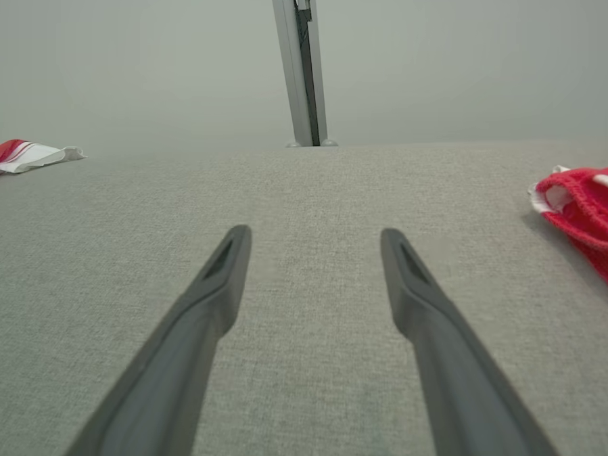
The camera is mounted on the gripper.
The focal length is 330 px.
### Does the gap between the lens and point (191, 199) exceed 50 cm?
Nope

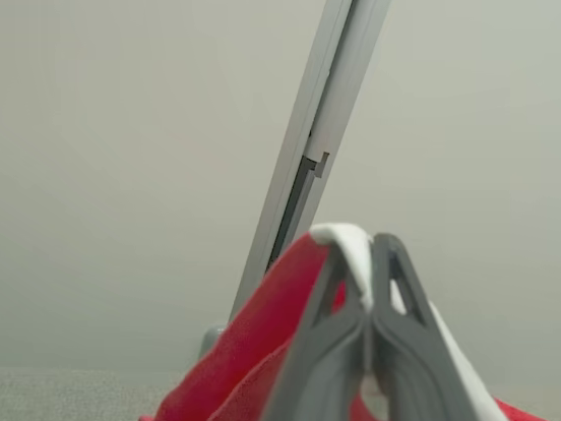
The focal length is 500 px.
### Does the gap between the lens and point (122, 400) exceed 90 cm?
Nope

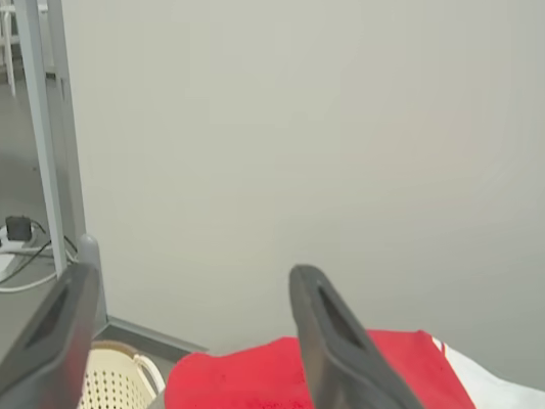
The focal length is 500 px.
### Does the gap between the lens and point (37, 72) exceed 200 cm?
Nope

